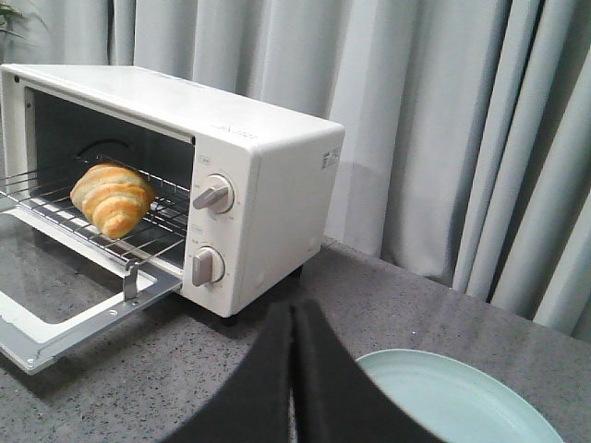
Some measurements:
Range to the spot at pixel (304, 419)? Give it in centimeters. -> 7.8 centimeters
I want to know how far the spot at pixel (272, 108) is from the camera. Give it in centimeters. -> 57.2 centimeters
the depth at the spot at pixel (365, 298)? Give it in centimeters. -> 58.8 centimeters
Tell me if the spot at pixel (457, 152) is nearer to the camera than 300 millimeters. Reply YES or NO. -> NO
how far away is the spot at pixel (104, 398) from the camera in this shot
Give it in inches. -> 14.6 inches
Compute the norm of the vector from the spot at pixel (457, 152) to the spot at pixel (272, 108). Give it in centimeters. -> 26.2 centimeters
